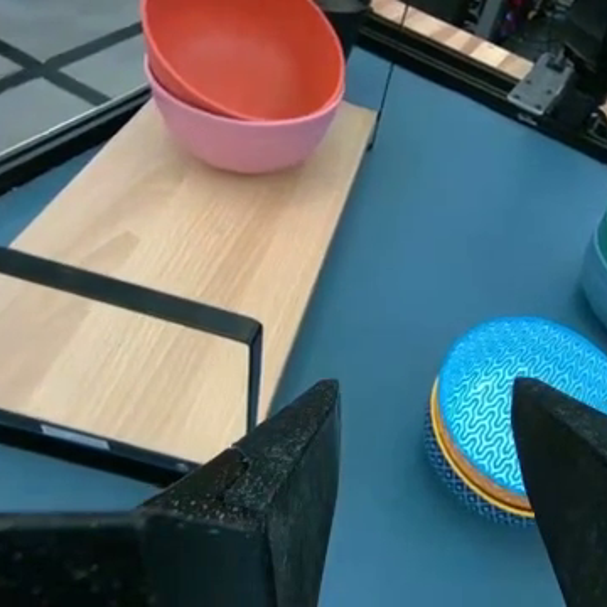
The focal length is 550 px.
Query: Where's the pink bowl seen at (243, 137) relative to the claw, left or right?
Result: The answer is left.
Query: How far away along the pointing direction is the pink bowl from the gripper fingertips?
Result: Still 30.1 cm.
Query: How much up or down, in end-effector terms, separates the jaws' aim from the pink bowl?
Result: 3.9 cm up relative to the gripper axis.
